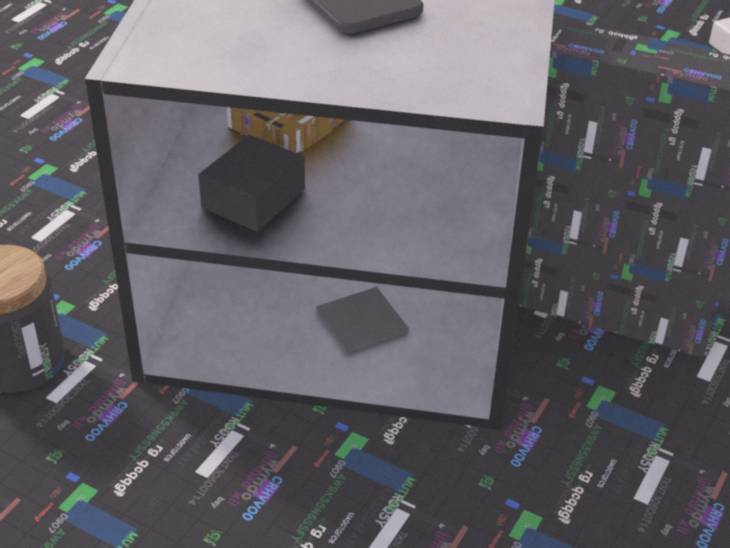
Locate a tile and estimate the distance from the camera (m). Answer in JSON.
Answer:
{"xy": [361, 320], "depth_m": 1.089}

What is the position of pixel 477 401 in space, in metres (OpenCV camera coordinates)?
(0.096, 0.108, 1.023)

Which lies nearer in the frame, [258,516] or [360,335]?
[258,516]

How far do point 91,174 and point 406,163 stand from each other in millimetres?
408

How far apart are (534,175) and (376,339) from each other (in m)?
0.28

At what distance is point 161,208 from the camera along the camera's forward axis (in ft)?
3.20

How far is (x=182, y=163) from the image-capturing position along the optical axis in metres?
1.02

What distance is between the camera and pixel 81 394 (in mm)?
1036

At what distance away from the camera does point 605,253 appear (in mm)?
1053

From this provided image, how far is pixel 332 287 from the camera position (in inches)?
44.46

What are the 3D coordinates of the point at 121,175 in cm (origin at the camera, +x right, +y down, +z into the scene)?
(-18.5, -7.5, 91.6)

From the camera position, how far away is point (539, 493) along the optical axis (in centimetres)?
96.4

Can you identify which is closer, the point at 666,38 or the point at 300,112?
the point at 300,112

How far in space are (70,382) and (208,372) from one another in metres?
0.12

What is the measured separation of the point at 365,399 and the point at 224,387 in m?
0.12

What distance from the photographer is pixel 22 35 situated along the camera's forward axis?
58.63 inches

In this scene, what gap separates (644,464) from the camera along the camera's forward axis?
98.9 centimetres

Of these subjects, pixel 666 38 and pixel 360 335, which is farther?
pixel 666 38
